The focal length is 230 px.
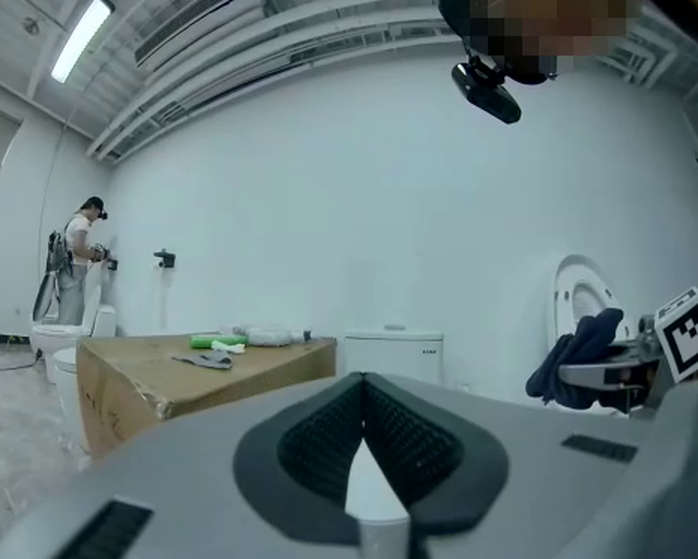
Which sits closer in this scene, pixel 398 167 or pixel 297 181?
pixel 398 167

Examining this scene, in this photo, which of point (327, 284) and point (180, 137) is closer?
point (327, 284)

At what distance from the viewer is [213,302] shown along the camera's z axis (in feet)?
4.20

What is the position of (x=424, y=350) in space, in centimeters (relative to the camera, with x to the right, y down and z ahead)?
(25.4, 24.7, 74.1)

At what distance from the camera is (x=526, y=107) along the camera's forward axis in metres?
0.89

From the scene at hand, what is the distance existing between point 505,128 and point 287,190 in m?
1.28

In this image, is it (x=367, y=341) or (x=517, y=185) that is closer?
(x=367, y=341)

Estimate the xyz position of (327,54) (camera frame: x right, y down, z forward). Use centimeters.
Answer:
(-17.3, -166.0, 122.6)

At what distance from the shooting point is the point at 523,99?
2.931 ft

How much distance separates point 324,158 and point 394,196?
1.556ft

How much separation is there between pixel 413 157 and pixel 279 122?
0.97 m

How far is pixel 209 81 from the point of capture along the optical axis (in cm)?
133.8

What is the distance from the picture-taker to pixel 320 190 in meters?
1.16

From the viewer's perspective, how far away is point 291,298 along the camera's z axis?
113.4 cm

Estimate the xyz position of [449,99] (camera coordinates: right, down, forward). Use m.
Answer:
(0.585, -1.041, 1.019)

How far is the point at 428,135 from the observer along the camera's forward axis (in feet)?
3.38

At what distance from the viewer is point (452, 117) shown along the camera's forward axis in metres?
1.00

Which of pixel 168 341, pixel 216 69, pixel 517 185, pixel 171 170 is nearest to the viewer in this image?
pixel 168 341

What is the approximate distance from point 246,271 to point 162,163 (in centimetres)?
170.9

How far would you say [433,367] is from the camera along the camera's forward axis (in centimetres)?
72.8

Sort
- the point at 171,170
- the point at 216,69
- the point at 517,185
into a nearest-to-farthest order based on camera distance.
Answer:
the point at 517,185 → the point at 216,69 → the point at 171,170

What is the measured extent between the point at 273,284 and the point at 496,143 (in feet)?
4.58

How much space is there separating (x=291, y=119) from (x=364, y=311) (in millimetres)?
1329
